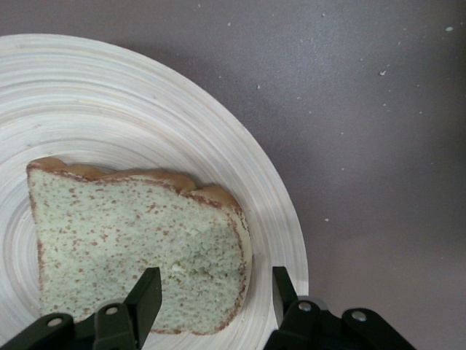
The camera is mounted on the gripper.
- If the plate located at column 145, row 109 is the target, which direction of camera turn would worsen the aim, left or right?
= right
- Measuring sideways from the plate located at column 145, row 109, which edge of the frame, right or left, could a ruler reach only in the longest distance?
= right
